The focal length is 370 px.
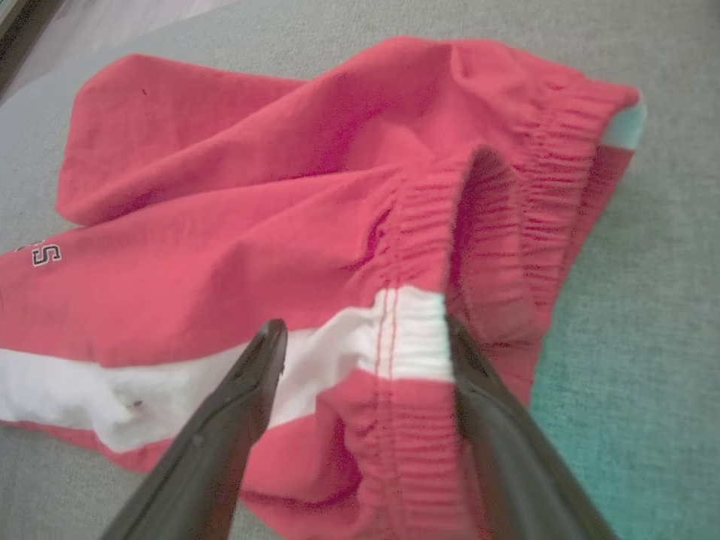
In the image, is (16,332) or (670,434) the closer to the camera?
(670,434)

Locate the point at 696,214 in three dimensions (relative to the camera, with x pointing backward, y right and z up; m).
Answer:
(-0.116, 0.106, 0.017)

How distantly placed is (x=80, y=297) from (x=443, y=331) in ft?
0.545

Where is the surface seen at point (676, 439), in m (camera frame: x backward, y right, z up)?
(-0.097, 0.088, -0.047)

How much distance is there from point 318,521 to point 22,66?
234.7cm

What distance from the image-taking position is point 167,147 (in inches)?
6.65

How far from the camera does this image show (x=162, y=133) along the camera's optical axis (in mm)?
169

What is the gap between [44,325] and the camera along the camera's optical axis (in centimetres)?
18.1

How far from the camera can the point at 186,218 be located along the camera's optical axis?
5.83 inches

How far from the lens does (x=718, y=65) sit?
13.3 centimetres

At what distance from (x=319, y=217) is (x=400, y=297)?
0.040m

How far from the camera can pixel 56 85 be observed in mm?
382

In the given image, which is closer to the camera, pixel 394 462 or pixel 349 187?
pixel 394 462

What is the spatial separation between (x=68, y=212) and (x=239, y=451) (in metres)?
0.160

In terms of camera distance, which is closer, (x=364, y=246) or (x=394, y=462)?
(x=394, y=462)

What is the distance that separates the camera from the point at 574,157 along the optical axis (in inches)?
4.02

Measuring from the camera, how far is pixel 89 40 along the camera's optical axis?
1429 millimetres
